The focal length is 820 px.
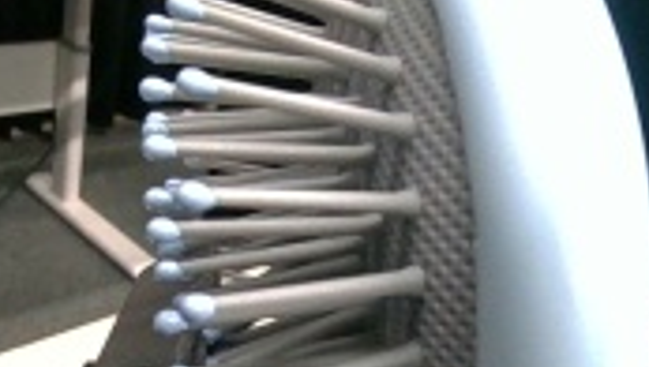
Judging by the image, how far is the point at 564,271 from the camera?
6.2cm

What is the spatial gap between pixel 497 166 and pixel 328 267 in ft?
0.075

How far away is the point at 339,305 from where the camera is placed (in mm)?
74

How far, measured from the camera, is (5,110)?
170.0cm

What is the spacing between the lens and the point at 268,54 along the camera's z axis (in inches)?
3.29

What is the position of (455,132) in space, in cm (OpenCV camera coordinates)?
(1.1, -0.4, 7.1)

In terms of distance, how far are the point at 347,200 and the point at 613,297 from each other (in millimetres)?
25

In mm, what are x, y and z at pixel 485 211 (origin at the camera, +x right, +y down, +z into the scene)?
(13, 2, 66)

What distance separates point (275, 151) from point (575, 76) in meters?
0.030

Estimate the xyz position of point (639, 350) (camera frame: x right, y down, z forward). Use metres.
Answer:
(0.024, 0.013, 0.063)

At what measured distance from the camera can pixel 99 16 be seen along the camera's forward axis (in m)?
1.951

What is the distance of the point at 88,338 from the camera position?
1.519 ft

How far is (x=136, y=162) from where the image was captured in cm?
214.6

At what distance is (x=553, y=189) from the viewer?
0.063m

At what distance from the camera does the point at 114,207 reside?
75.26 inches

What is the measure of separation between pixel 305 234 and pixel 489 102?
0.071 feet

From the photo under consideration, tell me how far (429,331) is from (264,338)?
17 mm
